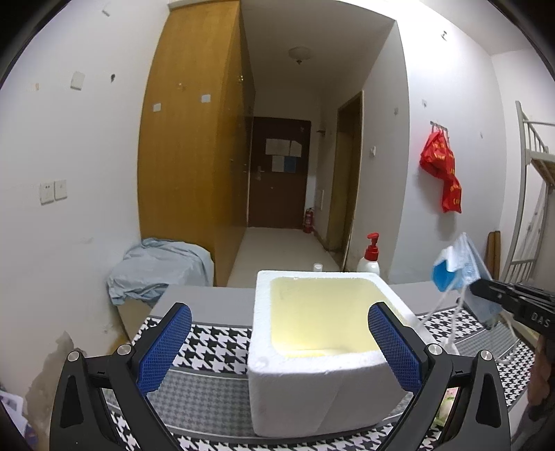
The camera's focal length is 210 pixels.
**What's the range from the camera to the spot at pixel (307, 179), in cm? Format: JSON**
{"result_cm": 377}

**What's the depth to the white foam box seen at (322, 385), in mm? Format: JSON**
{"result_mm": 139}

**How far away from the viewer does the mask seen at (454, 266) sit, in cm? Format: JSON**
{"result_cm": 12}

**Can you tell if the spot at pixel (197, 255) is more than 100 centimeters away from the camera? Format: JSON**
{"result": true}

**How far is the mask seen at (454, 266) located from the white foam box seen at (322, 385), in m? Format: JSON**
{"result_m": 0.14}

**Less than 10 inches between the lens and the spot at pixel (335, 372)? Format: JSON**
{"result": true}

